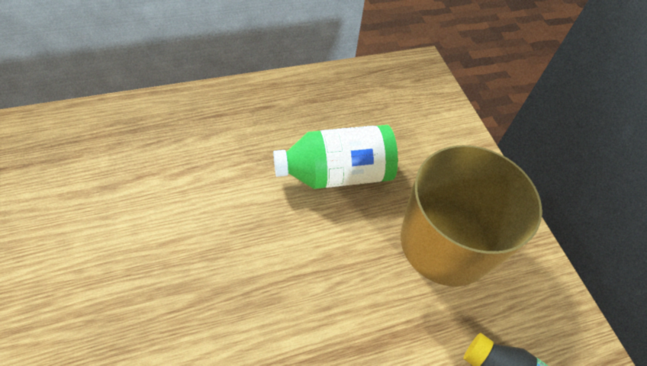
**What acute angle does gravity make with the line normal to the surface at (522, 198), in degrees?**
Around 86°.

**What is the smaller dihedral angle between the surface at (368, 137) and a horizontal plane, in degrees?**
Around 0°.

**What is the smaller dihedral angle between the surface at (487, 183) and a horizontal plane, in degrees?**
Around 85°.

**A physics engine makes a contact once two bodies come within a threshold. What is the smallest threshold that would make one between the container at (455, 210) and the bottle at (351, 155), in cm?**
Around 3.3 cm.

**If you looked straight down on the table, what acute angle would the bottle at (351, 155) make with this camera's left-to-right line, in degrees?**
Around 10°.

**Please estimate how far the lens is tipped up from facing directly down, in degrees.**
Around 34°.

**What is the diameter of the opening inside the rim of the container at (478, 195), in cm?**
Around 11.9 cm.

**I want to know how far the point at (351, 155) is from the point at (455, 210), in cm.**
Around 14.8 cm.

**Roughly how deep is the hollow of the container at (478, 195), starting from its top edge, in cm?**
Around 10.0 cm.

